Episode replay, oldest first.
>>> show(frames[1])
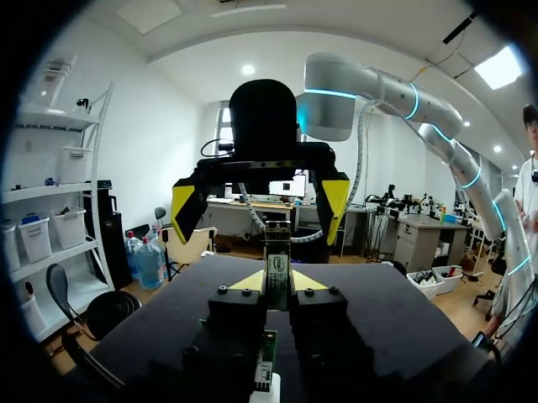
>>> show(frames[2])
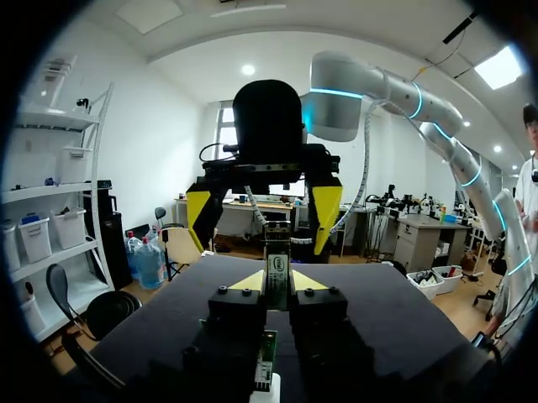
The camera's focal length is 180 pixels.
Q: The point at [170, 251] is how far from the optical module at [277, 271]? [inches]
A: They're about 55.2 inches apart.
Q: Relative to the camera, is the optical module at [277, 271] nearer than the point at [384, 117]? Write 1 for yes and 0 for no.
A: 1
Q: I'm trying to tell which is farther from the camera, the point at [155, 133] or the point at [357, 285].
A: The point at [155, 133] is farther.
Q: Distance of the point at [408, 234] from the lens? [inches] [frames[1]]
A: It's about 58.4 inches away.
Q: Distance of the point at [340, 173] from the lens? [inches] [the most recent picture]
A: It's about 108.5 inches away.
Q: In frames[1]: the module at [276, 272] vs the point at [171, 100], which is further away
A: The point at [171, 100] is further.
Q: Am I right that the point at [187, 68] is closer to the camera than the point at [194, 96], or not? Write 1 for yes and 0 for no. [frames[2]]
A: 1
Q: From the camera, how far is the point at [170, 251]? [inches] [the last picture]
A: Its depth is about 46.4 inches.
